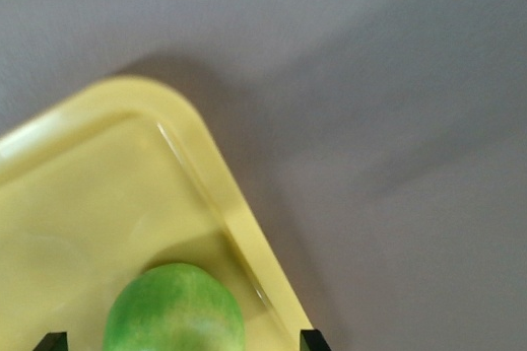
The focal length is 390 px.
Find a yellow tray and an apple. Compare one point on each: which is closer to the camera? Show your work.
Yellow tray: pixel (17, 247), depth ~ 24.3 cm
Apple: pixel (173, 345), depth ~ 20.4 cm
Compare the depths: 20.4 < 24.3
Closer: apple
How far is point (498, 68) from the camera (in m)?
0.20
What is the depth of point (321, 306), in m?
0.27
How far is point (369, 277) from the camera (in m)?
0.26
